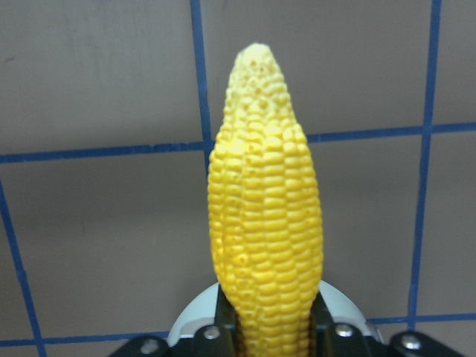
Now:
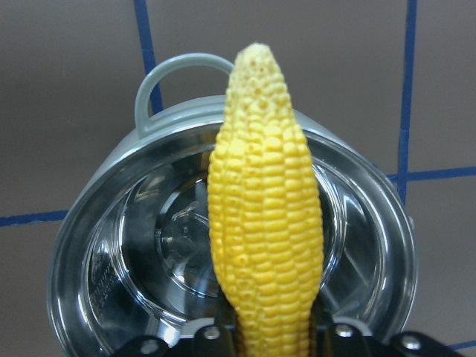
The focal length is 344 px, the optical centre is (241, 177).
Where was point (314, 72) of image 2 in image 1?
[342, 244]
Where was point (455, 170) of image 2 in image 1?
[458, 316]
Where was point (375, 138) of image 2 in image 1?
[390, 291]
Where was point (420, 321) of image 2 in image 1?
out of view
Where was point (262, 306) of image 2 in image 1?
moved
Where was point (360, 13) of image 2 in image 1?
[379, 203]
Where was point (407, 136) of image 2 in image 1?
[416, 290]
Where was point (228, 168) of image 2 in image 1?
moved
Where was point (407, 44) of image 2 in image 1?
[417, 225]
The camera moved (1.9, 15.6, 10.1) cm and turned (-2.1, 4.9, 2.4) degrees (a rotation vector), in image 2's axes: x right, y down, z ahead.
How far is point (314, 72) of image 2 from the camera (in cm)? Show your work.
Same point in image 1: (342, 244)
Lens distortion: small
With the camera's turn undone = (342, 244) rotated by (2.1, -4.9, -2.4) degrees = (313, 226)
Disparity in y = 226 - 72 = 154 px
Pixels from centre = 226 - 177 = 49 px
Depth = (focal length × move down - pixels from centre × move ahead) / disparity = (344 × 15.6 - 49 × 10.1) / 154 = (5366.4 - 494.9) / 154 = 4871.5 / 154 = 31.6 cm
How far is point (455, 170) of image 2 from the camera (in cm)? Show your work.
Same point in image 1: (458, 316)
Lens distortion: small
With the camera's turn undone = (458, 316) rotated by (2.1, -4.9, -2.4) degrees = (421, 287)
Disparity in y = 287 - 170 = 117 px
Pixels from centre = 287 - 177 = 110 px
Depth = (focal length × move down - pixels from centre × move ahead) / disparity = (344 × 15.6 - 110 × 10.1) / 117 = (5366.4 - 1111) / 117 = 4255.4 / 117 = 36.4 cm
